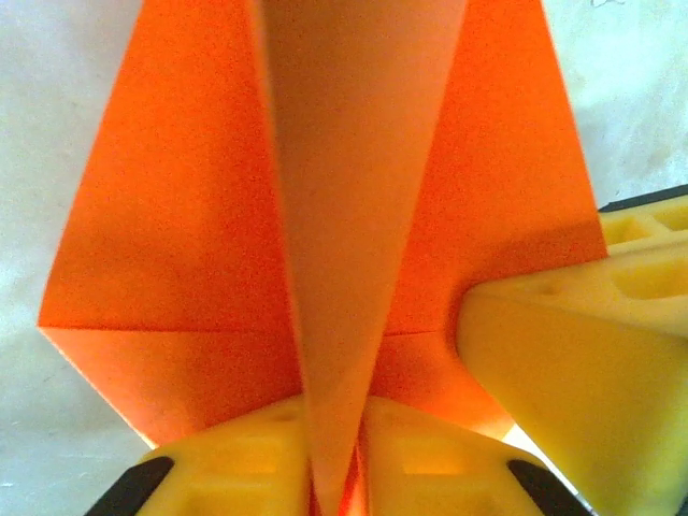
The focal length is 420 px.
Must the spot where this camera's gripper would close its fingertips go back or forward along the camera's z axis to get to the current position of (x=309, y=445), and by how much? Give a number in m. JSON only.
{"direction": "back", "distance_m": 0.023}

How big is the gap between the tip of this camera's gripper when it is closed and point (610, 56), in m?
0.12

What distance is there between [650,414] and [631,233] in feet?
0.14

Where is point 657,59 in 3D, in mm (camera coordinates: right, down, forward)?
(92, -58, 121)

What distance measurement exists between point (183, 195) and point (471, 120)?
0.168 ft

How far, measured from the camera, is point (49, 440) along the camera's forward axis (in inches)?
2.79

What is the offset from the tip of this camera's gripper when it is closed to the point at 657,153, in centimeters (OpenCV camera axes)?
(10.5, -7.0, 4.4)

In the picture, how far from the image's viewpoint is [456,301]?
8.4 cm

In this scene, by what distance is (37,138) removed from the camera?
56 millimetres

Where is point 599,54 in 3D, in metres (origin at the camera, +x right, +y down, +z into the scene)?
(0.068, -0.053, 0.108)

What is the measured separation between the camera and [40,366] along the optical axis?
6.6 cm

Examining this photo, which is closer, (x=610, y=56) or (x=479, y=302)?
(x=479, y=302)

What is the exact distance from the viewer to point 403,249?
0.256ft

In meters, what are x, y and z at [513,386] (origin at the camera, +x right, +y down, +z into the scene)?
(0.029, 0.020, 0.069)

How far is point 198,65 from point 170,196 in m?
0.02

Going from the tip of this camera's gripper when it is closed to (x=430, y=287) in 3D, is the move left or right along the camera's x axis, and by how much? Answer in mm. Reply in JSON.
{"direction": "right", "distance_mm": 17}

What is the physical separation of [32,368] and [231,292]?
33 millimetres

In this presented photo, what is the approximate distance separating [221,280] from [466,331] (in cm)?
4.6

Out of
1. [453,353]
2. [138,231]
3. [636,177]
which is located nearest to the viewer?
[138,231]

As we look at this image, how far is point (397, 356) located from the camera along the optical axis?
86mm

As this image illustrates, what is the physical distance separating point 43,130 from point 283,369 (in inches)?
2.14

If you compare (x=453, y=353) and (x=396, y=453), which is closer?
(x=396, y=453)

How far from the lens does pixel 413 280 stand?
0.08 m

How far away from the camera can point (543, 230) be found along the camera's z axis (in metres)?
0.08

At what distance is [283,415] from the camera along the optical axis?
79 millimetres

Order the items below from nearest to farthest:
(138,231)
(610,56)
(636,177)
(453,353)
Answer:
(138,231), (453,353), (610,56), (636,177)
